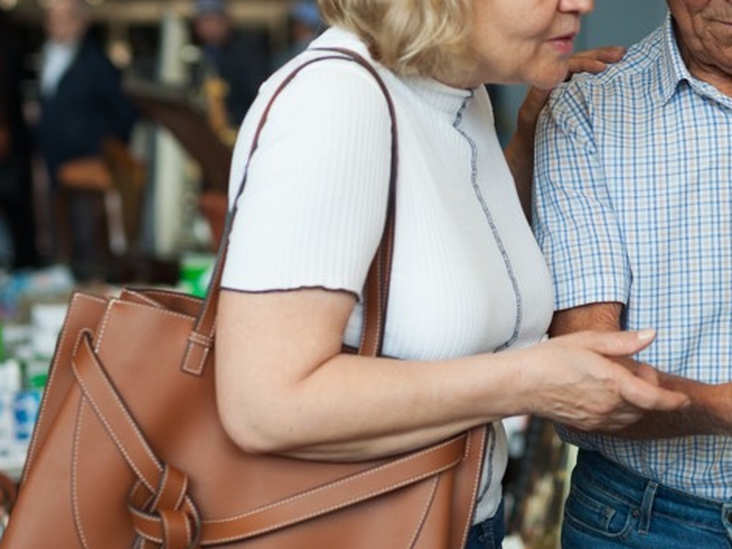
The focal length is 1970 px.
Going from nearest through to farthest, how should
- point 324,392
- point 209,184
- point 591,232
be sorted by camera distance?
point 324,392 → point 591,232 → point 209,184

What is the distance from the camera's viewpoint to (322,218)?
5.16 feet

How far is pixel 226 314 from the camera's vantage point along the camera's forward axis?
1.61m

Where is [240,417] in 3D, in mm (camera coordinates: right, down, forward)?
(-102, 117, 1619)

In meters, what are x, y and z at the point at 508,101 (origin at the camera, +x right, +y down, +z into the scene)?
(0.57, -0.69, 7.84)

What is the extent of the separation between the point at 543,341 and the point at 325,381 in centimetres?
22

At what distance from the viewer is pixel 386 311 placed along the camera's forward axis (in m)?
1.64

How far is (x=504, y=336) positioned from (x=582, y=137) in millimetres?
358

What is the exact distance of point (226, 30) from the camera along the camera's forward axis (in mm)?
9584

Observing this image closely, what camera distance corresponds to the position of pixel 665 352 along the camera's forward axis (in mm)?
1956

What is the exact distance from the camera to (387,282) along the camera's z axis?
1.64 m

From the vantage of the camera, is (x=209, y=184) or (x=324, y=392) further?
(x=209, y=184)

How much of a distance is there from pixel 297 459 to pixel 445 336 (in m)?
0.16

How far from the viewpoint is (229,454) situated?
1.68 meters

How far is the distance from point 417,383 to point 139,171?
5662mm

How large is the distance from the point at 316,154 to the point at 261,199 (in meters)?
0.06

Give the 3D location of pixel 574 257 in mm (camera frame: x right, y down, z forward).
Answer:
(206, -17, 1941)

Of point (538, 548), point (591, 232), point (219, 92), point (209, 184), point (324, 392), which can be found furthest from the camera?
point (219, 92)

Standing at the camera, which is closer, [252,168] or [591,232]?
[252,168]

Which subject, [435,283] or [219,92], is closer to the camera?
[435,283]

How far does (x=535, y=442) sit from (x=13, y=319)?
2.22 m

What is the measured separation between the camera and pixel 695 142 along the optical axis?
1979mm

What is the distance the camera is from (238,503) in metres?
1.68
